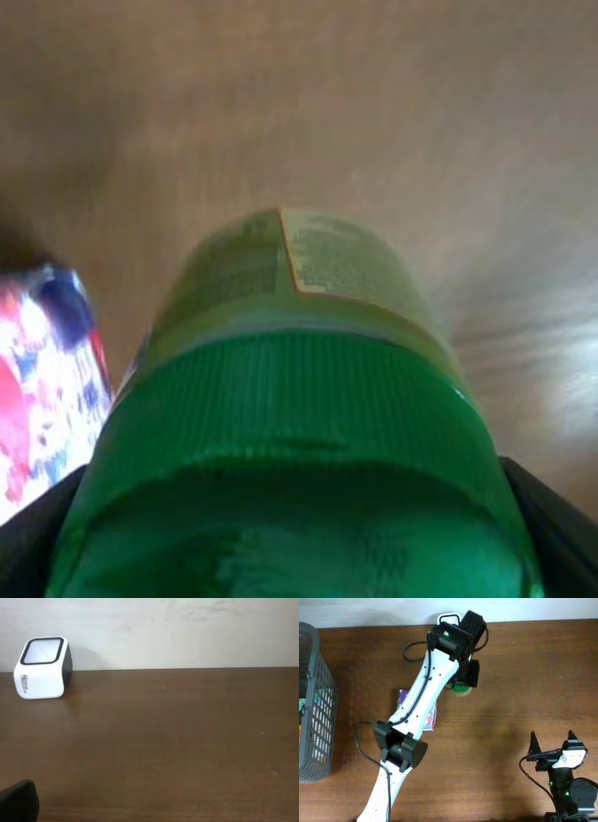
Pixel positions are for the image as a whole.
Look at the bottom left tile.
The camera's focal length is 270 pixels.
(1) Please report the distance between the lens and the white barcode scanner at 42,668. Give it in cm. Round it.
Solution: 51 cm
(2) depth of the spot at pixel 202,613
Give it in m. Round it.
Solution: 0.55 m
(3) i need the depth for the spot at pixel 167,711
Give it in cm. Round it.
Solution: 46 cm
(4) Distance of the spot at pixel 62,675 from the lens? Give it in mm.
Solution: 517 mm
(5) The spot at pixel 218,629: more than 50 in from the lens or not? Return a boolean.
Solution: false
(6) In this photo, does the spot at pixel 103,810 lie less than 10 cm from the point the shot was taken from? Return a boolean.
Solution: false
